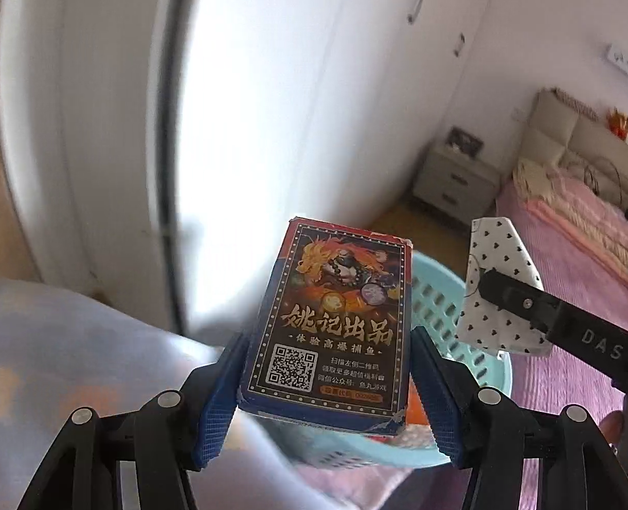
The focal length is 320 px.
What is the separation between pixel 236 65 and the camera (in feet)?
1.196

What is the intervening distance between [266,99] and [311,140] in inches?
8.91

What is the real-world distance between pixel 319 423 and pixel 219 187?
0.457 m

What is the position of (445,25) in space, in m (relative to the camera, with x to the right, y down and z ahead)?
(0.524, -0.951, 0.969)

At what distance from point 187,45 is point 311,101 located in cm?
35.0

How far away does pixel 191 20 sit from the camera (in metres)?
0.260

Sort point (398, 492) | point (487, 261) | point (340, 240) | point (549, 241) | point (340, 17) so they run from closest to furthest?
1. point (340, 240)
2. point (487, 261)
3. point (398, 492)
4. point (340, 17)
5. point (549, 241)

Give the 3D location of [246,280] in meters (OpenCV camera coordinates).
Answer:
(-0.167, 0.063, 0.774)

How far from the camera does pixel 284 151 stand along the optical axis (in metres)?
0.616

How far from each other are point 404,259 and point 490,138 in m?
2.173

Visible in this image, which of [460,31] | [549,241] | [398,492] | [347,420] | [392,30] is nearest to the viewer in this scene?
[347,420]

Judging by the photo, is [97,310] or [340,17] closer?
[97,310]

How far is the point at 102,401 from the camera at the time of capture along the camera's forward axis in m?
0.147

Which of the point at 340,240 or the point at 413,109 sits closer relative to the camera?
the point at 340,240

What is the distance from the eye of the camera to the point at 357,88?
0.723m

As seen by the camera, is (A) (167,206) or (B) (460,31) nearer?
(A) (167,206)

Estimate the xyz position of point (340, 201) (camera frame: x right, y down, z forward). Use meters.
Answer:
(0.093, -0.188, 1.105)

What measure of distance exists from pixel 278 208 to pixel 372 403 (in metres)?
0.664

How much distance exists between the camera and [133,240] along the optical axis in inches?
20.96

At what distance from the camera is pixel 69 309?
0.589 feet

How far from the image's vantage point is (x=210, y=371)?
0.089 metres

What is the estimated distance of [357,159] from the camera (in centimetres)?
101.2

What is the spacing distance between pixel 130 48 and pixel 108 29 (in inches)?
4.53
